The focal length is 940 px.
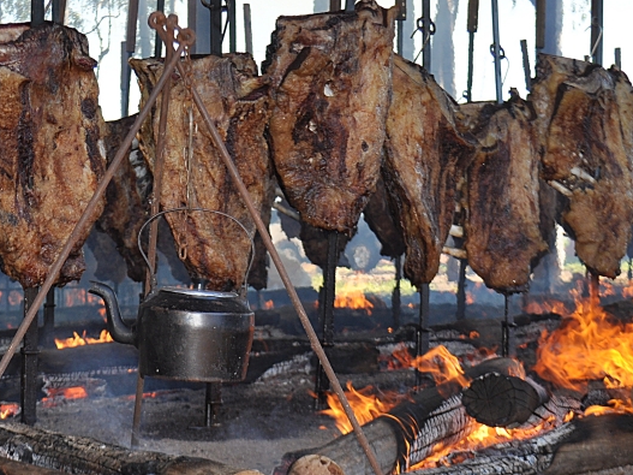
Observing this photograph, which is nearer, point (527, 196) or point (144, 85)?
point (144, 85)

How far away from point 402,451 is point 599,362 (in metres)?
2.31

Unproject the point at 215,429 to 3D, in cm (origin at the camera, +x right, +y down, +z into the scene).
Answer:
(-61, 116, 564)

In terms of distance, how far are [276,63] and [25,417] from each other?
98.9 inches

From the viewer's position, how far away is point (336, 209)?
227 inches

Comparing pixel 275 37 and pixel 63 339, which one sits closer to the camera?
pixel 275 37

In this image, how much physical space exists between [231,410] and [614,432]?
7.60ft

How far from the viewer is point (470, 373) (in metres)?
5.92

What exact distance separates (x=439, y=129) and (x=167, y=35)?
101 inches

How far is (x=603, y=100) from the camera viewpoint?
23.3ft

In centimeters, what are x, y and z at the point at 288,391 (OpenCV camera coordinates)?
(-20, 109, 669)

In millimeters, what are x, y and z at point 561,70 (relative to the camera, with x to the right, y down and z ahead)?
(1763, -1209, 7130)

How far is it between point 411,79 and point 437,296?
17.0 m

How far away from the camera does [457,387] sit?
18.5 ft

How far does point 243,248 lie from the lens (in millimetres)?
5600

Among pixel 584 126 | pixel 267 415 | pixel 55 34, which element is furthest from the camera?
pixel 584 126

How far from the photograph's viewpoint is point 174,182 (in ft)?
17.6

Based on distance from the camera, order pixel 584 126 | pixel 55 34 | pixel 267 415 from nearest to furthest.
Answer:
pixel 55 34, pixel 267 415, pixel 584 126

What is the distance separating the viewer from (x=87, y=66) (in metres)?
4.85

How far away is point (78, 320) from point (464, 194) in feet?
15.4

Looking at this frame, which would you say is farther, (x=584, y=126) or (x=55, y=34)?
(x=584, y=126)

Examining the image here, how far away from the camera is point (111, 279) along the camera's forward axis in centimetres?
988

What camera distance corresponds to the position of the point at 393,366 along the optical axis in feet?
24.9
